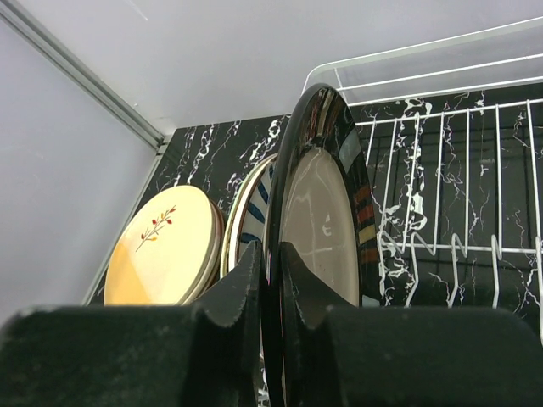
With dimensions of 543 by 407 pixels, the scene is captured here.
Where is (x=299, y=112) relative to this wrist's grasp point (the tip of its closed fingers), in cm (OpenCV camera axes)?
(1.3, -6.3, 0.3)

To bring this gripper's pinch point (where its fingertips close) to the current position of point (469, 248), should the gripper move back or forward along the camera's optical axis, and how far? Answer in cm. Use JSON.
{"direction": "forward", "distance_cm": 20.0}

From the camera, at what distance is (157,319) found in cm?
3.3

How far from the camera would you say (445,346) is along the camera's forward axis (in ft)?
0.10

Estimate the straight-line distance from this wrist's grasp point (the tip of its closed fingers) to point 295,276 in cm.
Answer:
4.9

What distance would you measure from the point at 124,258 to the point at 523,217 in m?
0.52

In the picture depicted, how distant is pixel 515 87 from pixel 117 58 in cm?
62.5

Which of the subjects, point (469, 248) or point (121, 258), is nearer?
point (469, 248)

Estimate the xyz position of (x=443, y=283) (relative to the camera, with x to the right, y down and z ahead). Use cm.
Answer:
(18.0, 8.2, 35.2)

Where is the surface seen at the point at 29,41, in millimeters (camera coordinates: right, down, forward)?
(-421, -285, 564)

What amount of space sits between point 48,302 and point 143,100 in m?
0.44

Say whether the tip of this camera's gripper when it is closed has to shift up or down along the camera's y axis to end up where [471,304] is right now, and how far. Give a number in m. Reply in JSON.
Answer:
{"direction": "down", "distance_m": 0.079}

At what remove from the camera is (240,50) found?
500mm

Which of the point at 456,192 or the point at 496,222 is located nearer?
the point at 496,222

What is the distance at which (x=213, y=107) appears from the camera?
64.8 centimetres

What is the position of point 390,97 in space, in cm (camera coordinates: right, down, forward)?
(17.4, -16.6, 49.7)

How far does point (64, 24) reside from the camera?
54.7cm

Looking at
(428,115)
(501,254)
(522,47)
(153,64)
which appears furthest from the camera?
(153,64)

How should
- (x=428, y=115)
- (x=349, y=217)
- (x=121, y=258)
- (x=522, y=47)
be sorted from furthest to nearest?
1. (x=121, y=258)
2. (x=428, y=115)
3. (x=522, y=47)
4. (x=349, y=217)

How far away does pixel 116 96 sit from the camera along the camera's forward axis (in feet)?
2.27

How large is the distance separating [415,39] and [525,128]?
17.1 cm

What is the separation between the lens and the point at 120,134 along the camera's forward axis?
726 mm

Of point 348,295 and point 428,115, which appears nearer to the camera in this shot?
point 348,295

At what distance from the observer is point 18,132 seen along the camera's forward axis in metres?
0.56

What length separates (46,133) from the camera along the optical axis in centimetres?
59.9

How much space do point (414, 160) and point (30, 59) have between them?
0.65m

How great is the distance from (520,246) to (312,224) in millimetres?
265
